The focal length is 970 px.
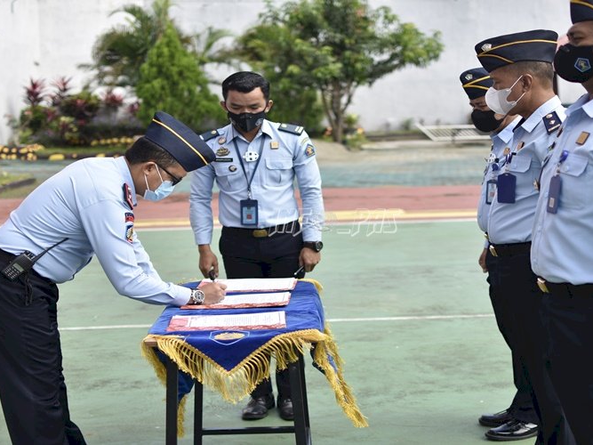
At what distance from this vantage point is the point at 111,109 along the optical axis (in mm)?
24829

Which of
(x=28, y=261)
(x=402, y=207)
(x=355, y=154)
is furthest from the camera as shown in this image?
(x=355, y=154)

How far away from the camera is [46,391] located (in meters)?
3.75

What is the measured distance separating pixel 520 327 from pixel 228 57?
20.9 meters

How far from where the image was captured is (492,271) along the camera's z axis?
4.34m

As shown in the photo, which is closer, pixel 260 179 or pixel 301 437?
pixel 301 437

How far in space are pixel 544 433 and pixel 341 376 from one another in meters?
0.86

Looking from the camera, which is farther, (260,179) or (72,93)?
(72,93)

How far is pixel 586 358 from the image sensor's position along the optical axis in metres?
2.91

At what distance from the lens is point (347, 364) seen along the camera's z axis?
569 cm

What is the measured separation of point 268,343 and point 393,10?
2405cm

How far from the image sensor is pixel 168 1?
24379mm

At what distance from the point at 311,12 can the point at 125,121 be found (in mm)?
5870

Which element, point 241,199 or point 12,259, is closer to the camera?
point 12,259

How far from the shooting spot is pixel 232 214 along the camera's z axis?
504 cm

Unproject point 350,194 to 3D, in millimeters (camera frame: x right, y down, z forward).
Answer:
(827, -427, 14698)

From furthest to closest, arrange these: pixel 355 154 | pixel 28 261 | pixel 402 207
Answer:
pixel 355 154, pixel 402 207, pixel 28 261

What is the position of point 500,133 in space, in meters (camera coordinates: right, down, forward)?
(0.93, -0.40, 4.38)

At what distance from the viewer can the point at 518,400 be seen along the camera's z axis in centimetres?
452

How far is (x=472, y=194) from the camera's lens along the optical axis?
46.4 feet

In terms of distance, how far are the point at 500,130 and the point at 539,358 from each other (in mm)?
1121

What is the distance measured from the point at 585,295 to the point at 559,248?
0.52 feet

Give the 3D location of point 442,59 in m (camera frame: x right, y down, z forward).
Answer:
(4.09, -4.58, 26.97)
